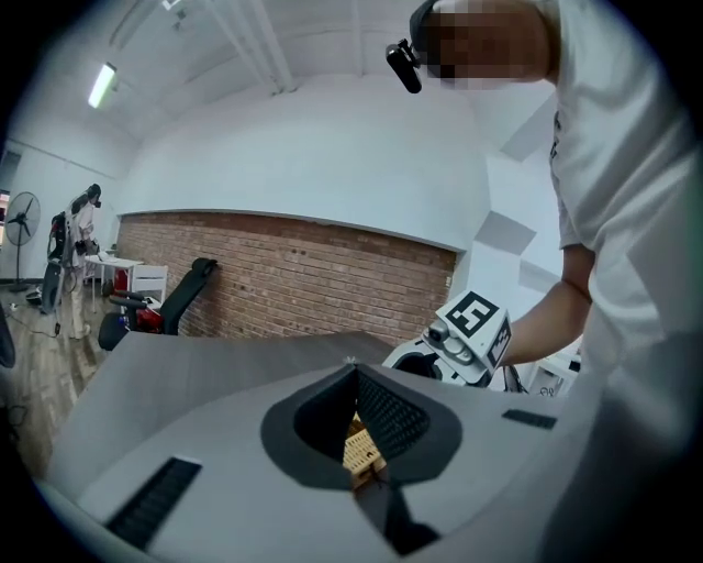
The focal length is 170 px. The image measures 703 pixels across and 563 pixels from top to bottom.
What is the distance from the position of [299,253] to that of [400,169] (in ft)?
2.938

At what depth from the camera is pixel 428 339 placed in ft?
0.706

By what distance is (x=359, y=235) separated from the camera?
1109 millimetres

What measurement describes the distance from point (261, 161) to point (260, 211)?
443 millimetres

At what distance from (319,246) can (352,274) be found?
0.302 metres

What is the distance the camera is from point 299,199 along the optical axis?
99.6 centimetres

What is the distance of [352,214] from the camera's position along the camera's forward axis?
970 mm

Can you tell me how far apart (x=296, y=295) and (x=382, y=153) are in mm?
1162

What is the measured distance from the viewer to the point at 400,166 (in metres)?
0.943

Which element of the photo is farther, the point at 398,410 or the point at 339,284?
the point at 339,284

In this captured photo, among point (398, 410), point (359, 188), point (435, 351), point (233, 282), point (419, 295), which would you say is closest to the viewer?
point (398, 410)

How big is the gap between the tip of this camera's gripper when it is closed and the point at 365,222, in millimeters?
952

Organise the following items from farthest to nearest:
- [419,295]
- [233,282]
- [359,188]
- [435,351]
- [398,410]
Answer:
1. [233,282]
2. [419,295]
3. [359,188]
4. [435,351]
5. [398,410]

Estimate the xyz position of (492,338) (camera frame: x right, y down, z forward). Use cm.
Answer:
(15.0, 5.9, 14.1)

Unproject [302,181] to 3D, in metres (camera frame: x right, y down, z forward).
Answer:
(-0.332, -0.677, 0.994)

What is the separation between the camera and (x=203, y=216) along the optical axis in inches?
48.30

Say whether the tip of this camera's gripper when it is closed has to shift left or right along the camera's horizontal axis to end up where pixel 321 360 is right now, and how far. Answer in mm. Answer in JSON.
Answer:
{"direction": "left", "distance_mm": 128}

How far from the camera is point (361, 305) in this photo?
3.658 feet

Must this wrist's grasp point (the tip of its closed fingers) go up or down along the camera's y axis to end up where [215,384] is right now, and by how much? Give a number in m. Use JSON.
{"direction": "down", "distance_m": 0.219}

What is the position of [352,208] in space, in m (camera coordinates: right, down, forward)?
(0.000, -0.457, 0.969)

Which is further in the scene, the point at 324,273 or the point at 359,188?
the point at 324,273

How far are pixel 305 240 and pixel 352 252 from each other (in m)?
0.343

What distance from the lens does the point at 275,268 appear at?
3.816 feet

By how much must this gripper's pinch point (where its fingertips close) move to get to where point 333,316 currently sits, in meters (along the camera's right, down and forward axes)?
(-0.137, 0.180, 1.023)

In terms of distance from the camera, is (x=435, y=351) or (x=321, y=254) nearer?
(x=435, y=351)

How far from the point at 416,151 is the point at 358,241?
2.527 ft

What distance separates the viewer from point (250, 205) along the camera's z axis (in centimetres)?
102.5
